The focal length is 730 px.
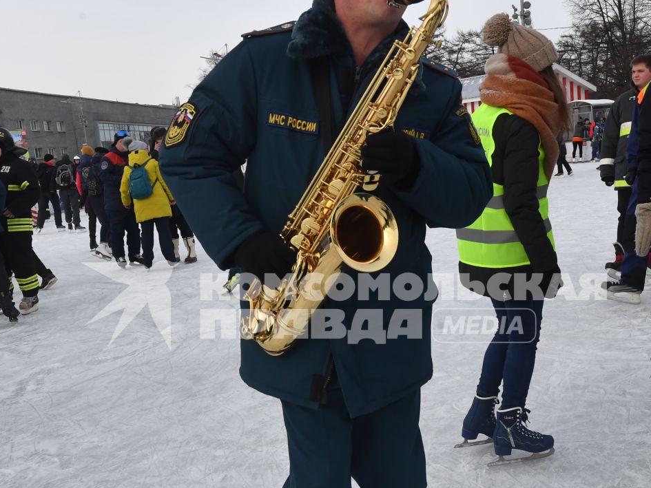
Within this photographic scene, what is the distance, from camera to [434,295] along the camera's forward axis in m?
2.04

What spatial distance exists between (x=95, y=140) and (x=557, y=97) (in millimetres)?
67442

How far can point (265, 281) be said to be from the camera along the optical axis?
185cm

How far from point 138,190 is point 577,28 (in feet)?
143

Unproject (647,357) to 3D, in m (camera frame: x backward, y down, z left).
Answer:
(-4.80, 0.76, -2.15)

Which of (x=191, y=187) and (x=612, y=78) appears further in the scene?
(x=612, y=78)

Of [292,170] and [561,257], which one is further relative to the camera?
[561,257]

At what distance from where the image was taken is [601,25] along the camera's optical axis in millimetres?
46933

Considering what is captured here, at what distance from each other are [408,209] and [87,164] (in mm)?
13376

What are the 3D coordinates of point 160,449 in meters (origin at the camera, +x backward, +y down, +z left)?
(-3.95, 1.13, 0.90)

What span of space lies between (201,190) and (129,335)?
5.29 m

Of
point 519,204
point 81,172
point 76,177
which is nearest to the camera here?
point 519,204

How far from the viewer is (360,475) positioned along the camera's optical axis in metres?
2.06

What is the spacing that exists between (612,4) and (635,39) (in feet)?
15.8

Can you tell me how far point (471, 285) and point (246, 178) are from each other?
1.86 m

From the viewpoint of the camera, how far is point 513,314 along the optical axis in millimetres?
3365

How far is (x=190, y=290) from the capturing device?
8774 millimetres

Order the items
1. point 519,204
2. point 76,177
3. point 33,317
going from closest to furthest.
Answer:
1. point 519,204
2. point 33,317
3. point 76,177

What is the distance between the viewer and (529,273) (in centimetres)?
333

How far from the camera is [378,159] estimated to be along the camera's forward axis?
5.69 ft

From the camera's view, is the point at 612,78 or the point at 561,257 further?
the point at 612,78

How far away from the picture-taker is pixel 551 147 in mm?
3327

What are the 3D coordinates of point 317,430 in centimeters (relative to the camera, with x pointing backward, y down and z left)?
(-187, 48, 2)
